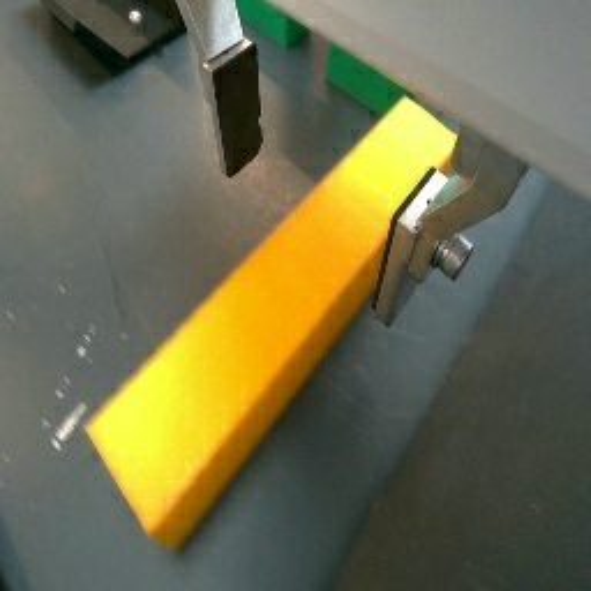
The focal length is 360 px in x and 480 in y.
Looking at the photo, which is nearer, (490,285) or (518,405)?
(518,405)

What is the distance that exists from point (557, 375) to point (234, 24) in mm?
154

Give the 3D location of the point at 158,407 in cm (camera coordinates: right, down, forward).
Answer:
(-4.7, 3.0, 12.8)

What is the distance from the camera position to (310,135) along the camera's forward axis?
0.244 metres

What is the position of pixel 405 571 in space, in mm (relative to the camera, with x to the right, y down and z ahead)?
(39, 69, 119)

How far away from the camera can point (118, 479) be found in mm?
118

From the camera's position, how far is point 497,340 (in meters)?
0.160

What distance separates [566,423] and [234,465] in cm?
11.9

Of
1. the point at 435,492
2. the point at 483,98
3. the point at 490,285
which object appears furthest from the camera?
the point at 490,285

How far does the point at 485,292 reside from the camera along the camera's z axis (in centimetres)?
19.4

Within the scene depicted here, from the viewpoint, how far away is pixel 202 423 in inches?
4.97

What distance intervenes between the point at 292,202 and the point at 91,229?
0.387 ft

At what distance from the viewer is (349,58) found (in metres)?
0.249

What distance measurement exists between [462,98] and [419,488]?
0.113 meters

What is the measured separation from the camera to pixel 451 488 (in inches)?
5.03

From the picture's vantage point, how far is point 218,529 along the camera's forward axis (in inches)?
5.72

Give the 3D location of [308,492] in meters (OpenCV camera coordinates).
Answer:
(0.008, 0.063, 0.152)

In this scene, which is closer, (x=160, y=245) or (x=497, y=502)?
(x=497, y=502)

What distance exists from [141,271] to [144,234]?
2.0 cm

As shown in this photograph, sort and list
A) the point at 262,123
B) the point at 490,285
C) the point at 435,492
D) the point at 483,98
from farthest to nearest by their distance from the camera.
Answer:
1. the point at 262,123
2. the point at 490,285
3. the point at 435,492
4. the point at 483,98

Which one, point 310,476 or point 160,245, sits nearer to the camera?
point 310,476

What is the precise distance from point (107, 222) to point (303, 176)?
120 millimetres

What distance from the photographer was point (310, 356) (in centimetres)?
15.6
